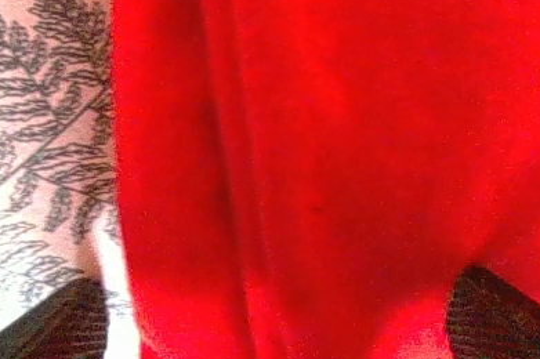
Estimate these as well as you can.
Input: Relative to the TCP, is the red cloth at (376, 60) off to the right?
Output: Yes.
